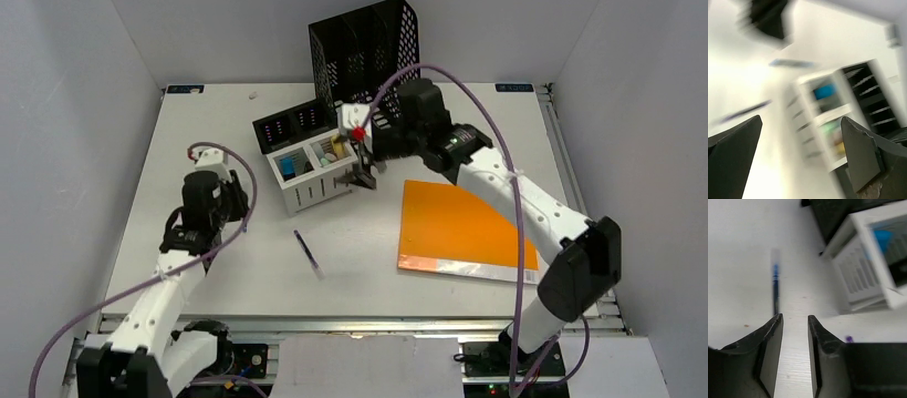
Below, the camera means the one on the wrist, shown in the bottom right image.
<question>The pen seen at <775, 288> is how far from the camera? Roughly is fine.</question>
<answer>28 cm from the camera.</answer>
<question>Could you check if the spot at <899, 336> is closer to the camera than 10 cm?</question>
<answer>no</answer>
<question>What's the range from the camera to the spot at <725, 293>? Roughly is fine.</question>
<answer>Estimated at 27 cm.</answer>
